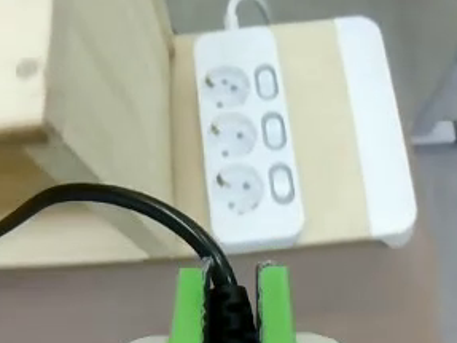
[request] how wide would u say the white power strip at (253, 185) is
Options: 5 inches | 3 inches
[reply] 3 inches
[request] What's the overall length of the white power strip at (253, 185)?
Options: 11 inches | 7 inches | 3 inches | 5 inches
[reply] 7 inches
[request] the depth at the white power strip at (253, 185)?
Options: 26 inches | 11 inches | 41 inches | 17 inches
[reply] 17 inches
